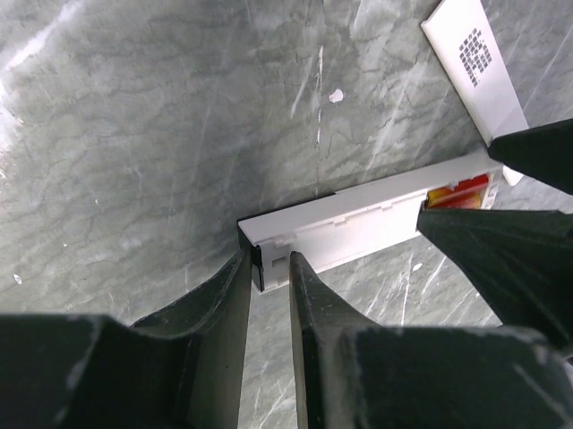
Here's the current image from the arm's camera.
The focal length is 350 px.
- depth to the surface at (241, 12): 11.9 centimetres
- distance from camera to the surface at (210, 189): 14.4 centimetres
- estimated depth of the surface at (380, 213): 16.6 centimetres
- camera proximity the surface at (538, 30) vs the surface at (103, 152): The surface at (103, 152)
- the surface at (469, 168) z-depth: 19.0 centimetres
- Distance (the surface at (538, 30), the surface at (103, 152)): 22.7 centimetres
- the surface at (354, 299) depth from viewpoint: 22.6 centimetres
